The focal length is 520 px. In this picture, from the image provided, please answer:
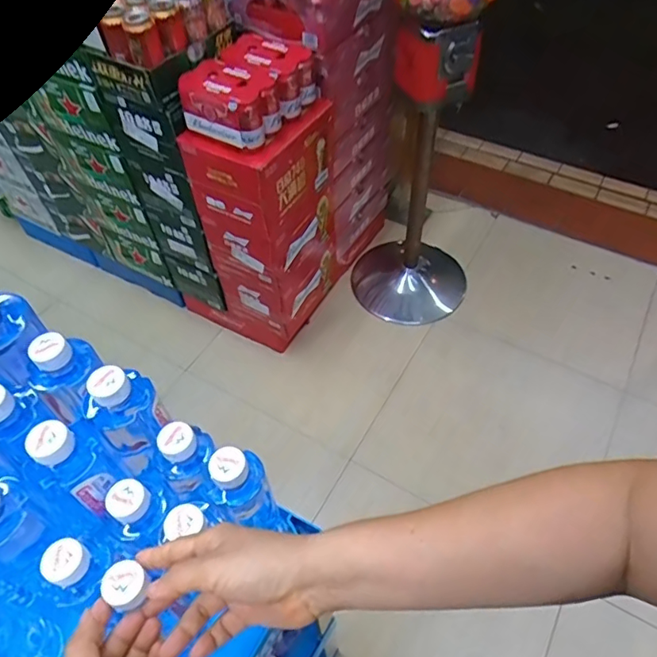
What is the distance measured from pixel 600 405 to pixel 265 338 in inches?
41.11

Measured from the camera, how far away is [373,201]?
1.806 m

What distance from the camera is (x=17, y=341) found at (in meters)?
0.485

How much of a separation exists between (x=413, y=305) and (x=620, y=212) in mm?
1080

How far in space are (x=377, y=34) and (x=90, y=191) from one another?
0.911m

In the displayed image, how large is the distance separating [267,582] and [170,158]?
109.7 centimetres

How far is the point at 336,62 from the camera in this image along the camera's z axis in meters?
1.213

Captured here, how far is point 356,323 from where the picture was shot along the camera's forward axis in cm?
175.9

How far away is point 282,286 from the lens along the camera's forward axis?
1385 mm

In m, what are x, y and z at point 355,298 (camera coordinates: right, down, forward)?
(0.095, -0.103, 1.789)

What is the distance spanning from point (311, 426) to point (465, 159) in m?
1.451

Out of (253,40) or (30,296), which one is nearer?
(253,40)

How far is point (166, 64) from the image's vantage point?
1.052 meters

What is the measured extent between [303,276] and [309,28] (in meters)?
0.617

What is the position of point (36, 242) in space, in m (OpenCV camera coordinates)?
(-1.147, -0.338, 2.029)

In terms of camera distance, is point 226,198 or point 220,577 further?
point 226,198

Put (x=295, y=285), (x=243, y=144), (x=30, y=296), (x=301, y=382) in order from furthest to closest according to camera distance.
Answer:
(x=30, y=296) → (x=301, y=382) → (x=295, y=285) → (x=243, y=144)

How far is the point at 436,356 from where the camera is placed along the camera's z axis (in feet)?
5.628

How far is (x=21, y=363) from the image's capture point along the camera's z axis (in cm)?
48.2

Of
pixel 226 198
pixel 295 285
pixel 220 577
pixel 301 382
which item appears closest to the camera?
pixel 220 577

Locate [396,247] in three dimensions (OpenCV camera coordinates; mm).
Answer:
(265, -314, 2017)

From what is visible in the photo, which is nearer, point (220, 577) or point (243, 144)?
point (220, 577)

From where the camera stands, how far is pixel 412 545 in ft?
1.071
